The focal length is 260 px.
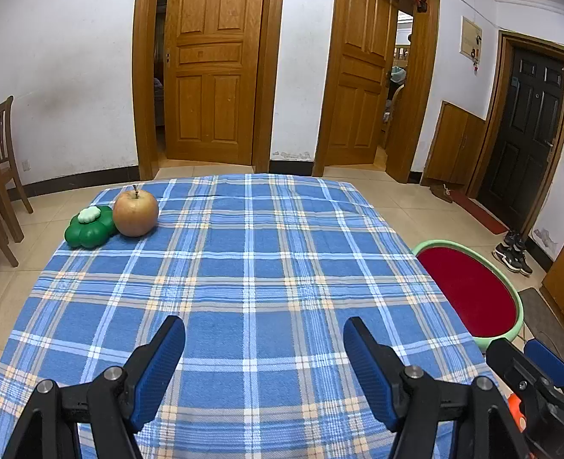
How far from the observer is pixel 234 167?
2054 mm

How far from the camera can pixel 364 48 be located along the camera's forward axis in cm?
181.4

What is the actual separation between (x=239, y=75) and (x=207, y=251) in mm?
1855

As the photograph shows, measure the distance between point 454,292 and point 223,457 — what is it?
0.474 m

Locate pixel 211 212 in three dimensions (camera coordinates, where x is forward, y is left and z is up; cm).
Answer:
(40.5, 11.1, 2.8)

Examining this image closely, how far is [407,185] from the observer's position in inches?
88.93

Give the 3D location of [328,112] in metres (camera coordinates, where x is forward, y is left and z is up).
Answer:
(1.818, -0.357, 0.881)

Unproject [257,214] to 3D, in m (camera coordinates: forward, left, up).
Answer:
(0.414, 0.039, 0.024)

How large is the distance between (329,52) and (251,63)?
57.5cm

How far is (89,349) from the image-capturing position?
7.10 inches

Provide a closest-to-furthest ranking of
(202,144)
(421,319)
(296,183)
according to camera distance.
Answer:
(421,319) < (296,183) < (202,144)

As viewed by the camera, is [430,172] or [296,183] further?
[430,172]

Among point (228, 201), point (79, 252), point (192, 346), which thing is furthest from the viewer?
point (228, 201)

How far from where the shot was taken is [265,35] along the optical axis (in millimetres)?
1442

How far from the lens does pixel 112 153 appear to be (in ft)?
5.218

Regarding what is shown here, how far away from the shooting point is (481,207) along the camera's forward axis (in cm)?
224.1

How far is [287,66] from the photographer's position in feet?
5.079

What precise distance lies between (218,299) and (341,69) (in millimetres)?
2177

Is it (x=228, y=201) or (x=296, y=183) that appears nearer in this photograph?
(x=228, y=201)

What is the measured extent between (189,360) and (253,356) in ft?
0.185

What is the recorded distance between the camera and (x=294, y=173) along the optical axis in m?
2.040

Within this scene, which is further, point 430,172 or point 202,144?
point 430,172

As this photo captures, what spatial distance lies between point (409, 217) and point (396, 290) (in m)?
1.618
